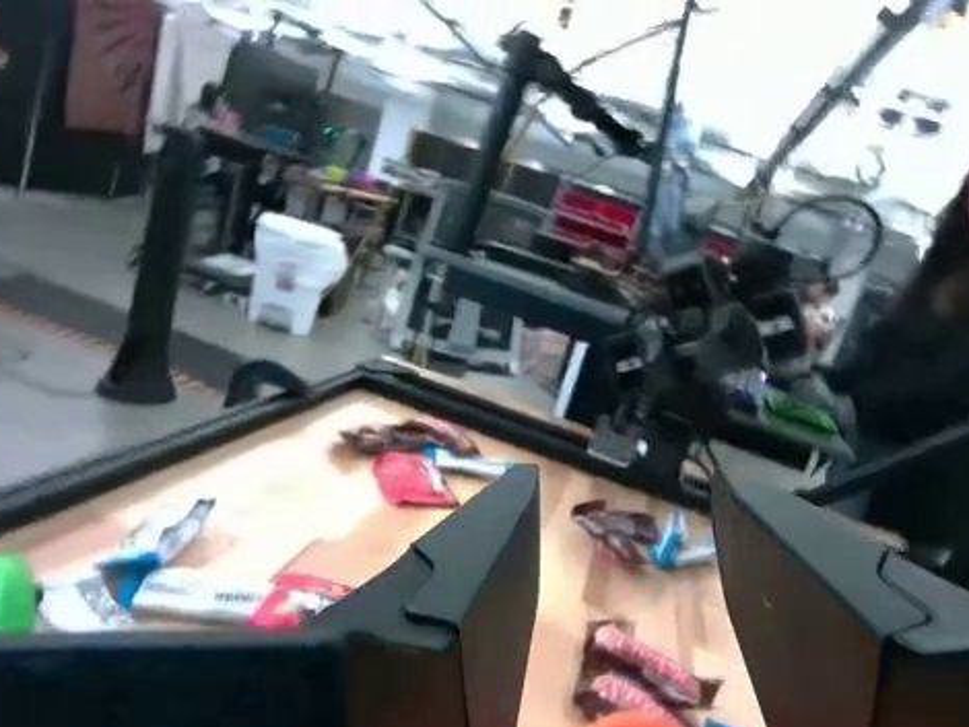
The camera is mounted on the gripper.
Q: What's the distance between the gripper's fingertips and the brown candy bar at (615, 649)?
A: Close to 33.7 cm.
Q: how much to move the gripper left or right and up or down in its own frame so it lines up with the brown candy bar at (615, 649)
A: It's 1.8 cm right and 24.3 cm down.
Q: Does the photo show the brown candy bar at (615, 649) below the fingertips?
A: Yes.
